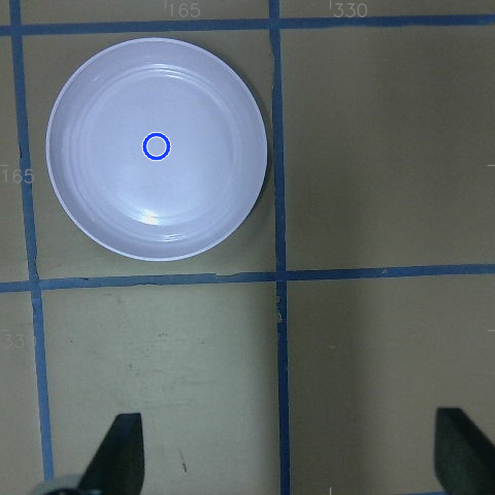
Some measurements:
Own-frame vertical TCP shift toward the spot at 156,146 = up
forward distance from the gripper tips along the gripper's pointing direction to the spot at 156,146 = 307mm
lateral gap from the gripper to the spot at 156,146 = left: 103mm
